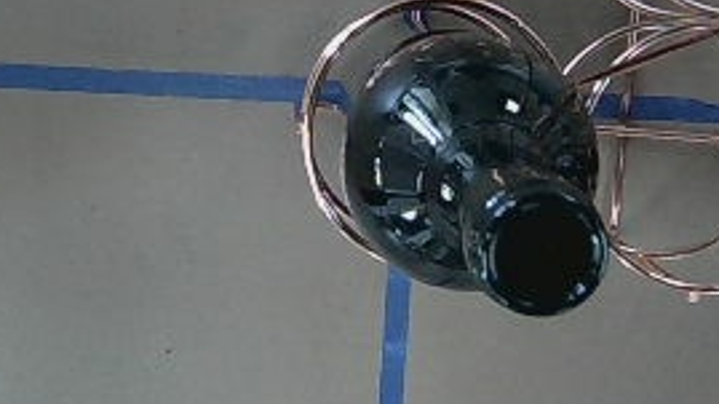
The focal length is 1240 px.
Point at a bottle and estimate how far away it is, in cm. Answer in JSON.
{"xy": [469, 129], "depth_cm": 32.8}
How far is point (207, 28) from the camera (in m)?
0.499
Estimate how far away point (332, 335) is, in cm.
50.9
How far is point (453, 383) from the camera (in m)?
0.511
